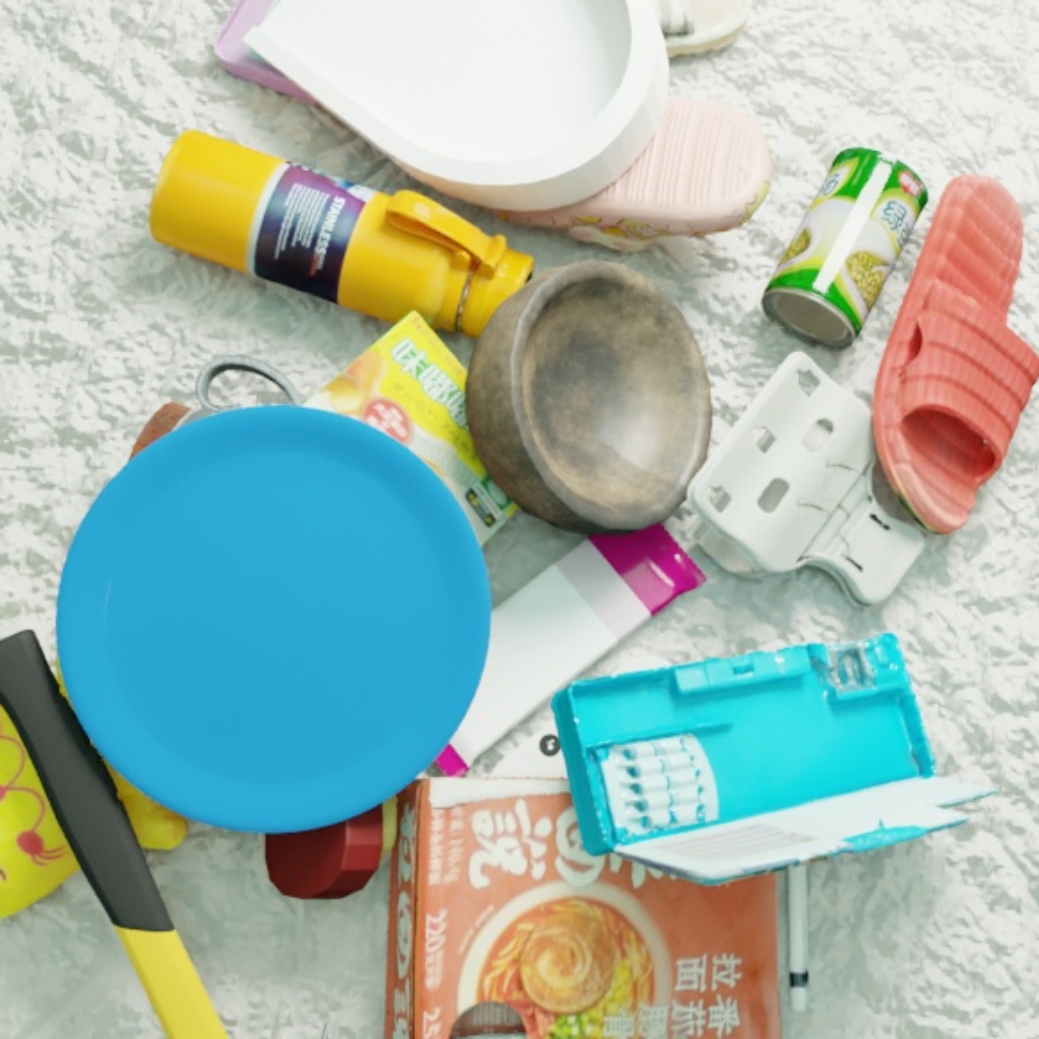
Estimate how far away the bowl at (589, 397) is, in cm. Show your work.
Opposite edges: (589, 259), (589, 534)
Physical size across the line of sight ≈ 16.3 cm
Size in pixels = 534 − 259 = 275 px
Focal length ≈ 1650 px
Depth = focal length × physical size ÷ size in pixels = 1650 × 16.3 ÷ 275 = 97.8 cm
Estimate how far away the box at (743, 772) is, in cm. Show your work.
Opposite edges: (590, 854), (985, 789)
Physical size across the line of sight ≈ 21.9 cm
Size in pixels = √((985 − 590)² + (854 − 789)²) = 400 px
Depth = focal length × physical size ÷ size in pixels = 1650 × 21.9 ÷ 400 = 90.3 cm
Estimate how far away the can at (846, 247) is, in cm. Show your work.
Opposite edges: (891, 157), (800, 336)
Physical size across the line of sight ≈ 12.9 cm
Size in pixels = √((891 − 800)² + (336 − 157)²) = 201 px
Depth = focal length × physical size ÷ size in pixels = 1650 × 12.9 ÷ 201 = 105.9 cm
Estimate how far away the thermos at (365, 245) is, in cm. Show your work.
Opposite edges: (158, 173), (515, 291)
Physical size across the line of sight ≈ 23.4 cm
Size in pixels = √((515 − 158)² + (291 − 173)²) = 376 px
Depth = focal length × physical size ÷ size in pixels = 1650 × 23.4 ÷ 376 = 102.7 cm
